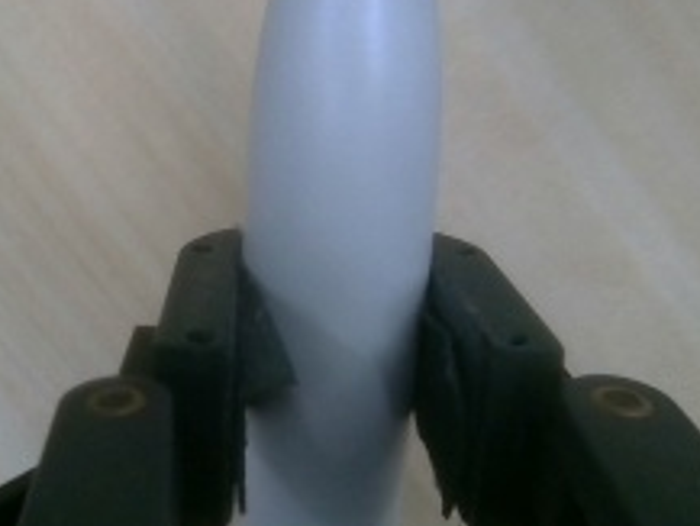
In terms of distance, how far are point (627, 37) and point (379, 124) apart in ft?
0.329

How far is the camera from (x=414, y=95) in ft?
0.261

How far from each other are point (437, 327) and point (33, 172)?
97 millimetres

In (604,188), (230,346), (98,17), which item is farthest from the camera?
(604,188)

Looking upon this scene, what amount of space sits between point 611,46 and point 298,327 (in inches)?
4.20

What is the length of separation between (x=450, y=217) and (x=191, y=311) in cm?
8.7

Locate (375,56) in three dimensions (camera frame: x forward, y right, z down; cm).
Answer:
(7.7, 0.3, -2.3)

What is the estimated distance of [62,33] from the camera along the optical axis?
0.452ft

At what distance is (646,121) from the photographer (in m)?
0.158

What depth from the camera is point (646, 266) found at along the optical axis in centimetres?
16.2

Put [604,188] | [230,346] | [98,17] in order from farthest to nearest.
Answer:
[604,188]
[98,17]
[230,346]

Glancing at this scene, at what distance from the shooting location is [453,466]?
3.28 inches

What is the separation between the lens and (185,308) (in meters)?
0.079

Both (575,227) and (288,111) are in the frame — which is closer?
(288,111)

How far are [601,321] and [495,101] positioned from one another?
5.3 centimetres

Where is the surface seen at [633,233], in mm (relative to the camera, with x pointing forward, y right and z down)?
(161, 61, -6)

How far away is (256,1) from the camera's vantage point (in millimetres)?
143

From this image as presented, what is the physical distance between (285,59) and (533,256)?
0.095 meters

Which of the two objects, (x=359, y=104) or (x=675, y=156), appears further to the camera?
(x=675, y=156)

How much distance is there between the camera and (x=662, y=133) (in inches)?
6.27

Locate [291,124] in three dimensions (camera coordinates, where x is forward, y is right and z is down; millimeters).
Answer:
(79, -7, -16)

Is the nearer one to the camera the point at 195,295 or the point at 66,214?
the point at 195,295

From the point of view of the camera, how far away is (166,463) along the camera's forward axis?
0.198ft
